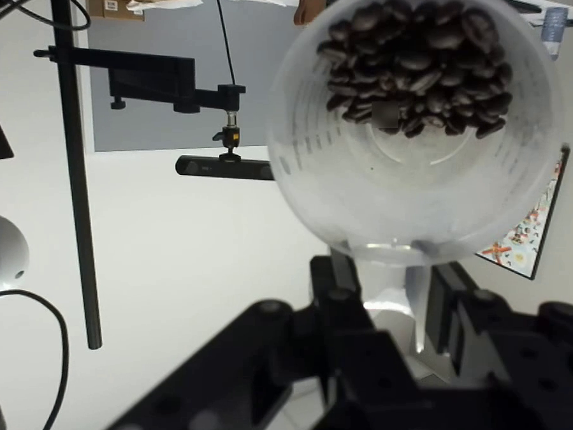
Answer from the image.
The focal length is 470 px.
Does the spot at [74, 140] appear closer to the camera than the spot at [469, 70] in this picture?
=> no
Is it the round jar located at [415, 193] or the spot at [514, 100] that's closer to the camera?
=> the spot at [514, 100]
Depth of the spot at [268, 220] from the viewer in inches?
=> 95.1 in
